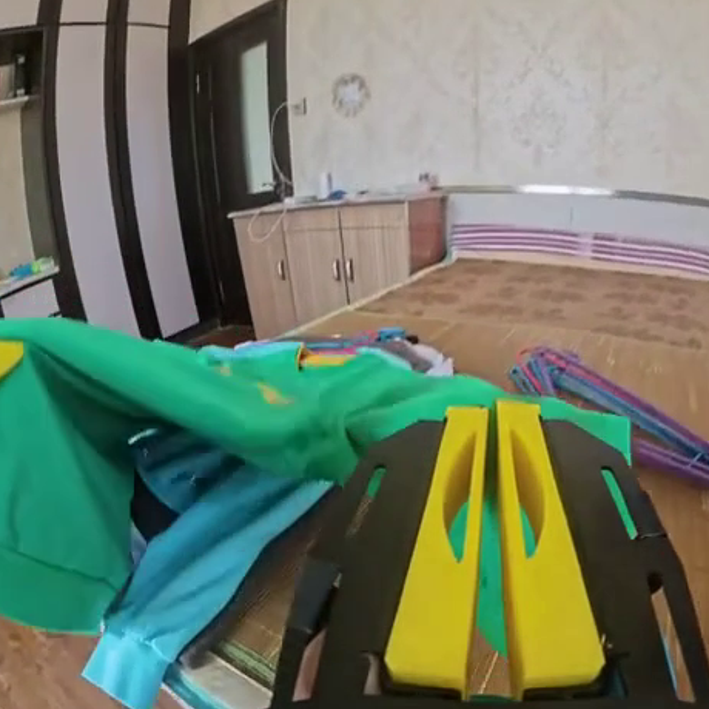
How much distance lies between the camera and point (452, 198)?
256.3 cm

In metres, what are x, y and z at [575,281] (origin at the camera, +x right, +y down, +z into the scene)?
(1.023, -0.377, 1.855)

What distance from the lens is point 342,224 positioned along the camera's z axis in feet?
8.12

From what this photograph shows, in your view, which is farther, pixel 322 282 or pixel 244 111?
pixel 244 111

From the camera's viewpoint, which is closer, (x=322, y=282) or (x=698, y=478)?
(x=698, y=478)

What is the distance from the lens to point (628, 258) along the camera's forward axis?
2.00m

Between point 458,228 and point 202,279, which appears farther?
point 202,279

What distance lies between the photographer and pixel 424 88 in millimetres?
2446

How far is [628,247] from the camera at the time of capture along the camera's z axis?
1.99 metres

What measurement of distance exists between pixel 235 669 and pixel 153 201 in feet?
13.16

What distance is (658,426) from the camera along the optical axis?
2.030ft

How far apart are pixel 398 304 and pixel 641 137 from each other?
1.61m

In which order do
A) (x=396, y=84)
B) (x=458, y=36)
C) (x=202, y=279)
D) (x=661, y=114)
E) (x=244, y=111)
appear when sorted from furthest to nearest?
(x=202, y=279) > (x=244, y=111) > (x=396, y=84) > (x=458, y=36) > (x=661, y=114)

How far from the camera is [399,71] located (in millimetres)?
2501

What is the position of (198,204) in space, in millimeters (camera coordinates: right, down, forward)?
(-1516, -1390, 3972)

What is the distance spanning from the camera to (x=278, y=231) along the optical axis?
2.78 metres

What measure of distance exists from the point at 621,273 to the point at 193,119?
151.62 inches

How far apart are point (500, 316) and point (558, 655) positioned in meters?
1.50

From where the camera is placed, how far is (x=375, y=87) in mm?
2636

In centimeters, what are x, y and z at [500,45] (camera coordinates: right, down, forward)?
(68.3, -181.5, 208.4)

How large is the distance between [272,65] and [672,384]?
357.2 cm

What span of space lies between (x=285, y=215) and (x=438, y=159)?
990 millimetres

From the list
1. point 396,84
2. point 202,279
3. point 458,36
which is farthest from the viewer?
point 202,279
